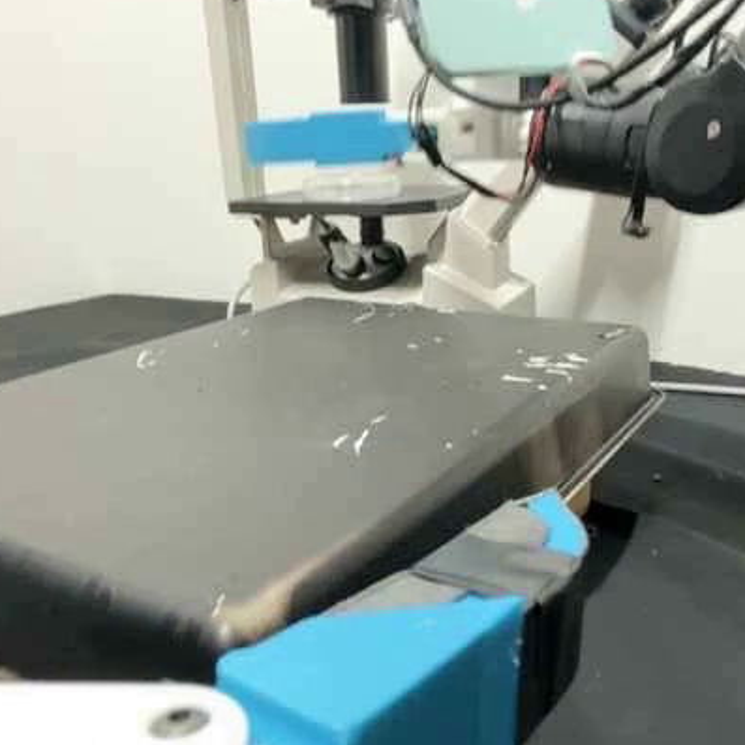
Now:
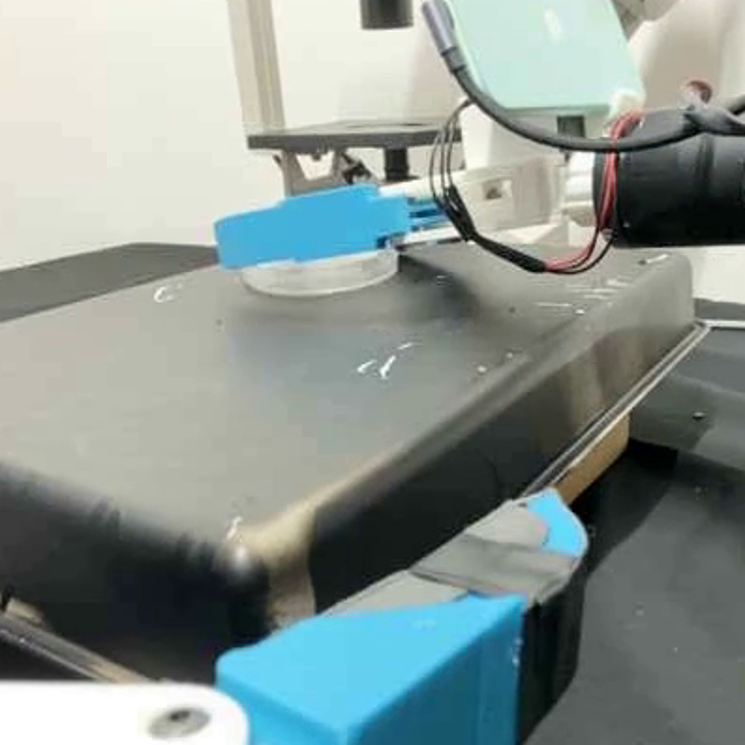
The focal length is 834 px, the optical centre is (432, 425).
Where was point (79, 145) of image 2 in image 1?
[59, 199]
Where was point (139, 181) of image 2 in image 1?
[118, 234]
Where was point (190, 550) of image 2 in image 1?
[177, 627]
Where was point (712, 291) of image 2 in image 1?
[671, 354]
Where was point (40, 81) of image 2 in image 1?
[22, 138]
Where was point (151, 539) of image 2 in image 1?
[140, 615]
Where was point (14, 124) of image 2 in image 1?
out of view
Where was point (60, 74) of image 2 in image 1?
[43, 131]
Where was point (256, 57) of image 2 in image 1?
[237, 126]
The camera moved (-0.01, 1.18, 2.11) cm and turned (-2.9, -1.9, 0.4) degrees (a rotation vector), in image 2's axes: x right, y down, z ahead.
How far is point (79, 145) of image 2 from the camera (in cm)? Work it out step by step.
In image 1: (59, 199)
Lens distortion: small
With the camera's turn undone = (59, 199) rotated by (2.9, 1.9, -0.4) degrees = (85, 159)
Disparity in y = 159 - 145 = 14 px
Pixels from centre = 159 - 425 = -266 px
Depth = (focal length · move down - pixels from centre · move ahead) / disparity = (834 · 1.18 - (-266) · 2.11) / 14 = (984.12 - (-561.26)) / 14 = 1545.38 / 14 = 110.4 cm
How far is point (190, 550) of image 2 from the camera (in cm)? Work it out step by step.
In image 1: (177, 627)
Lens distortion: small
With the camera's turn undone = (177, 627) rotated by (2.9, 1.9, -0.4) degrees = (211, 583)
Disparity in y = 583 - 550 = 33 px
Pixels from centre = 583 - 425 = 158 px
Depth = (focal length · move down - pixels from centre · move ahead) / disparity = (834 · 1.18 - 158 · 2.11) / 33 = (984.12 - 333.38) / 33 = 650.74 / 33 = 19.7 cm
